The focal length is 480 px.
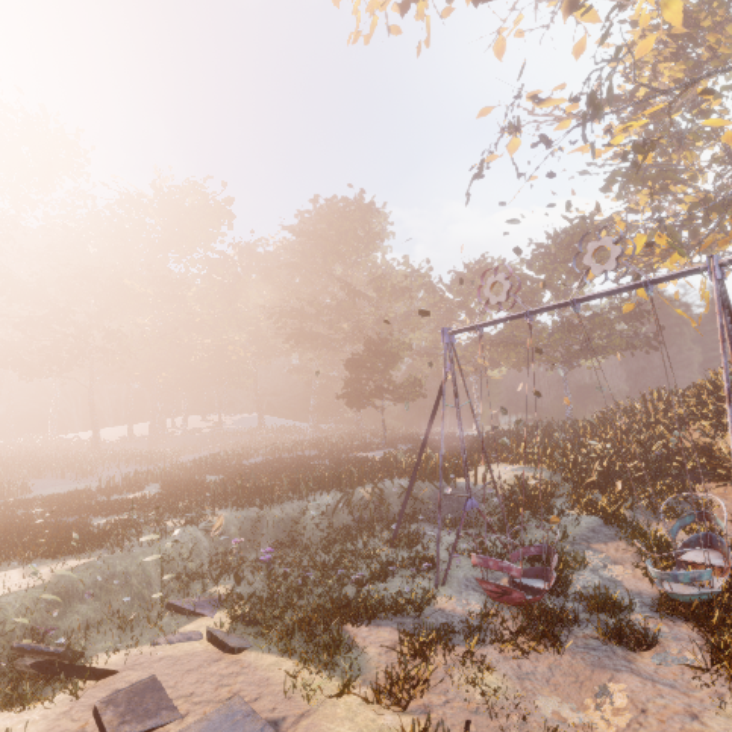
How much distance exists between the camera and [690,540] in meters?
11.0

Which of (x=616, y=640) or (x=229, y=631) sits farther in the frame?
(x=229, y=631)

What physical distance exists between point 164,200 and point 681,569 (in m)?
61.3

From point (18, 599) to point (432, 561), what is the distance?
9.90m

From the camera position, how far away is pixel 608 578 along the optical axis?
477 inches

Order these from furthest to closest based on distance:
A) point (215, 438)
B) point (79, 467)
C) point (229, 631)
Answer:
1. point (215, 438)
2. point (79, 467)
3. point (229, 631)

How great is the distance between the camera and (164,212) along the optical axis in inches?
2338

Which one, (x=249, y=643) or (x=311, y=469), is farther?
(x=311, y=469)

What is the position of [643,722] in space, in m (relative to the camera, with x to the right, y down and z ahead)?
(3.58, 4.63, 6.67)

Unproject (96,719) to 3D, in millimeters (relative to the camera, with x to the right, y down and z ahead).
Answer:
(-4195, 5458, 7419)

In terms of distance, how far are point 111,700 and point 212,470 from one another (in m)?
24.7

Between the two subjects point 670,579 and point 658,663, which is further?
point 670,579

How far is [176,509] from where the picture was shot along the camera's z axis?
18.4m

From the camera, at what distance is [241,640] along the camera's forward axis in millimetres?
9662

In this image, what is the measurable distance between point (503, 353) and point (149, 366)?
41238mm

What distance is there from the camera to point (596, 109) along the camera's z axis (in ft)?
55.7

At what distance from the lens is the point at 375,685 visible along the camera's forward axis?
782cm

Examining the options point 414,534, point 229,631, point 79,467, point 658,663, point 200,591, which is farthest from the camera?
point 79,467

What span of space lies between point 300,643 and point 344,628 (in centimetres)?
97

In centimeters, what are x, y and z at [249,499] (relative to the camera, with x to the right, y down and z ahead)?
(-476, 536, 1944)

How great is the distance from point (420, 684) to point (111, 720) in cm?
468

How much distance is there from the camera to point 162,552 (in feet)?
45.2

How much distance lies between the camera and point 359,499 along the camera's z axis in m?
18.6
